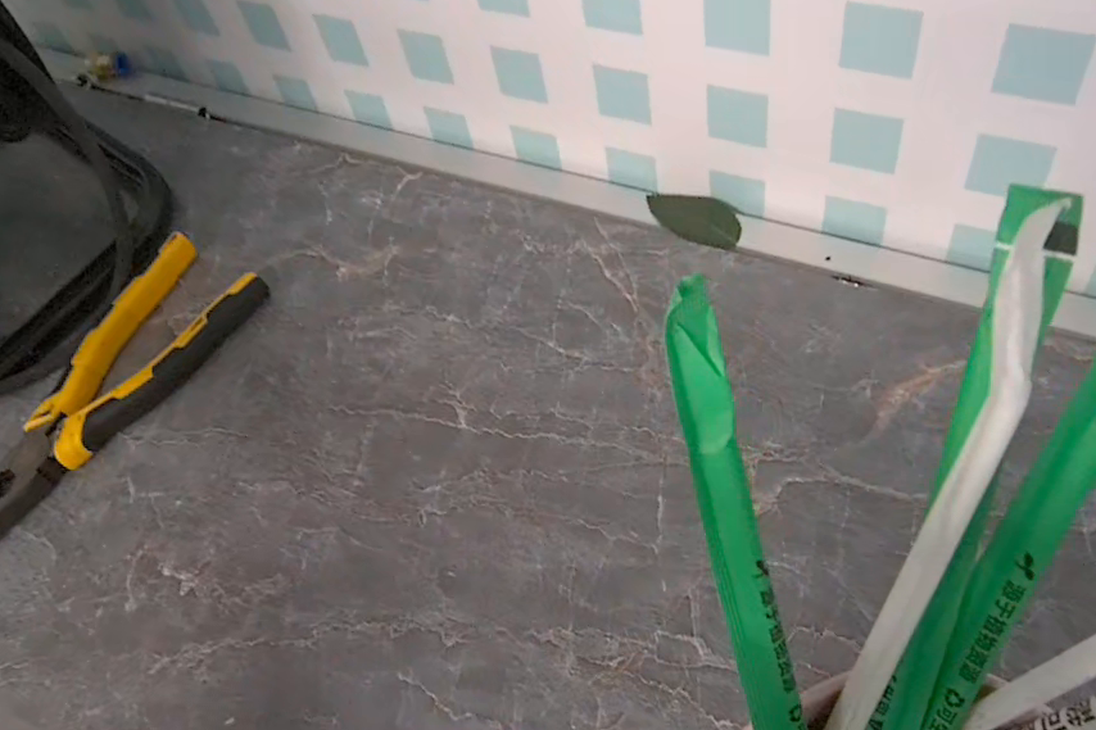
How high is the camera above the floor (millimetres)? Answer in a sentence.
The camera is at 329 mm.

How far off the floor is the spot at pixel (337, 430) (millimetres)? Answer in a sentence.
It's 0 mm up.

